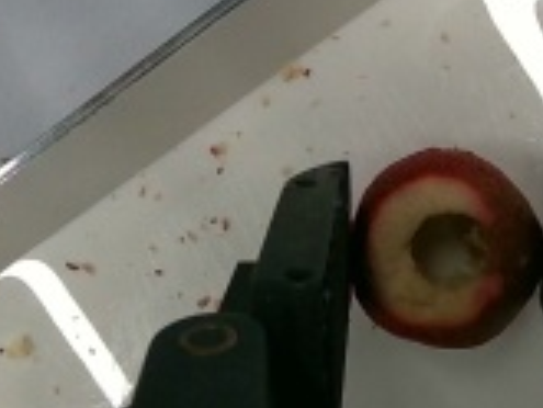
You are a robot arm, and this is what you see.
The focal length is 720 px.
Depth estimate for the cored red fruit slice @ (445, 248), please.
3.3 inches
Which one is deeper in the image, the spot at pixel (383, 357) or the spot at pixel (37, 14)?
the spot at pixel (37, 14)
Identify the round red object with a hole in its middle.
It is a cored fruit that looks like an apple.
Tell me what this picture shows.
A dark gripper finger rests against a red-skinned, cored fruit that looks like an apple, over a white surface scattered with small reddish and tan bits.
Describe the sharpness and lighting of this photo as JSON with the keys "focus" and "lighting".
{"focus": "soft and slightly blurry", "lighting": "dim overall, with bright glare patches on the white surface"}
